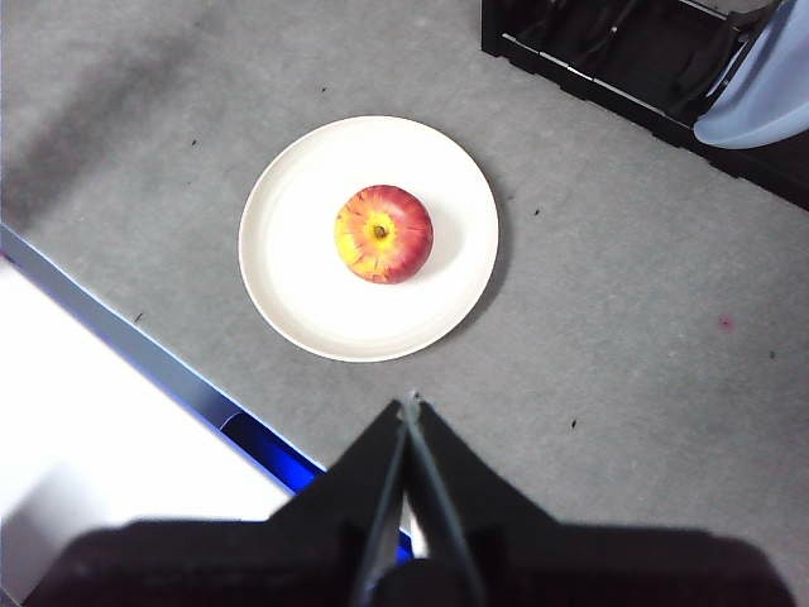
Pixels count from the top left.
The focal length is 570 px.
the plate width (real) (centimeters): 20
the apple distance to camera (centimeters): 40
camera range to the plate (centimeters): 44
